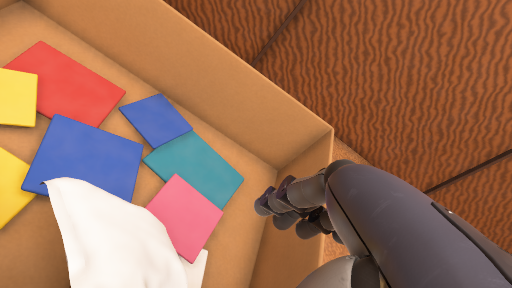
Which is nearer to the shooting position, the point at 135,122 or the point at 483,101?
the point at 135,122

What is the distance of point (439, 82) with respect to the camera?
789 millimetres

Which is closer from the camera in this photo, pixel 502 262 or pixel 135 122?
pixel 502 262

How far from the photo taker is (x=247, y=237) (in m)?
0.595

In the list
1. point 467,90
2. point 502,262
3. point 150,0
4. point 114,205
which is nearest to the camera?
point 502,262

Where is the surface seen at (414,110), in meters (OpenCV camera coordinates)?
(0.408, -0.086, 0.852)

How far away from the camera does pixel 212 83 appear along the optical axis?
618 millimetres

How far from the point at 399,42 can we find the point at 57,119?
2.310 ft

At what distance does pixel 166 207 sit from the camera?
0.521 metres

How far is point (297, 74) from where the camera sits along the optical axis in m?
0.876

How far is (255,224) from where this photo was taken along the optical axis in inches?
24.44

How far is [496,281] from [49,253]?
0.474 metres

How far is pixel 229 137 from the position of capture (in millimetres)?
700

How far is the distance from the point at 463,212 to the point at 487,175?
0.164 metres

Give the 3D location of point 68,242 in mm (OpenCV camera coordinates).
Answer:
(-173, 91, 305)

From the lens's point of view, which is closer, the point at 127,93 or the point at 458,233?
the point at 458,233

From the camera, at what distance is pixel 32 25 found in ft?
1.900

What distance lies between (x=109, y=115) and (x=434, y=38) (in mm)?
691

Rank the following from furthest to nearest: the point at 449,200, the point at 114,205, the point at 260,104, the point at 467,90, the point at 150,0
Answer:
the point at 449,200, the point at 467,90, the point at 260,104, the point at 150,0, the point at 114,205

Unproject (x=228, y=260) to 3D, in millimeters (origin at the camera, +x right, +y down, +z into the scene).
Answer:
(-46, 193, 549)

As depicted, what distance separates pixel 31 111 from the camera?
48.2cm

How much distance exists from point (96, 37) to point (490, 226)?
1.194 metres

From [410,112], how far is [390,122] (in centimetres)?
5.6
